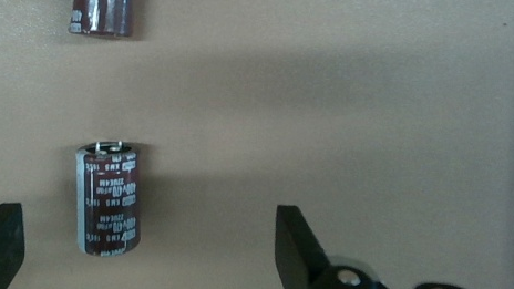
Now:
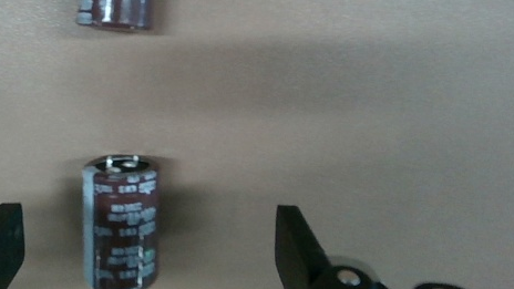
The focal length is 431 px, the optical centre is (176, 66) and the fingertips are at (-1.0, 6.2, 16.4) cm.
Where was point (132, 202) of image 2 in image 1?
[116, 178]
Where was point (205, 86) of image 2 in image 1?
[179, 84]
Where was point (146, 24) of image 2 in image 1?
[127, 32]
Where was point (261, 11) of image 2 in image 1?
[226, 20]
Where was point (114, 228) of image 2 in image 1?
[101, 199]
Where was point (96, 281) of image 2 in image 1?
[87, 244]
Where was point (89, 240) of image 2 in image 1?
[81, 210]
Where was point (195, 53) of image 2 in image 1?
[171, 56]
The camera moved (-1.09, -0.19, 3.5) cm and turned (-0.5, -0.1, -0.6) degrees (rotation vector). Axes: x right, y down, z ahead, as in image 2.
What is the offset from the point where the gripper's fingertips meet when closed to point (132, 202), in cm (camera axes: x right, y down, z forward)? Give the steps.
In image 1: (116, 178)
Lens distortion: small
Without the rotation = (116, 178) rotated by (0.5, 0.1, 0.6) degrees = (116, 173)
Parallax in y = 173 - 202 = -29 px
Pixels from centre = 173 - 66 = 107 px
Depth = (focal length * move down - pixels from centre * move ahead) / parallax = (431 * (-0.19) - 107 * 3.5) / (-29) = (-81.89 - 374.5) / (-29) = -456.39 / (-29) = 15.7 cm
Right of the camera = (x - centre x) * depth / focal length = (132 - 176) * 15.7 / 431 = -1.6 cm
Down from the camera = (y - centre y) * depth / focal length = (202 - 66) * 15.7 / 431 = 5.0 cm
From the fingertips = (right, down, depth) - fingertips = (-1.6, 5.0, 15.7) - (-1.0, 6.2, 16.4) = (-0.6, -1.2, -0.7) cm
Between the fingers? maybe
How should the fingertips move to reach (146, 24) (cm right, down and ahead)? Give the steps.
In image 1: (127, 32)
Lens distortion: small
Without the rotation = (127, 32) rotated by (0.5, 0.1, 0.6) degrees = (128, 28)
Parallax in x = 128 - 146 = -18 px
Pixels from centre = 128 - 176 = -48 px
Depth = (focal length * move right - pixels from centre * move ahead) / parallax = (431 * (-1.09) - (-48) * 3.5) / (-18) = (-469.79 - (-168)) / (-18) = -301.79 / (-18) = 16.8 cm
Right of the camera = (x - centre x) * depth / focal length = (146 - 176) * 16.8 / 431 = -1.2 cm
Down from the camera = (y - centre y) * depth / focal length = (24 - 66) * 16.8 / 431 = -1.6 cm
From the fingertips = (right, down, depth) - fingertips = (-1.2, -1.6, 16.8) - (-1.0, 6.2, 16.4) = (-0.2, -7.8, 0.4) cm
Between the fingers? no
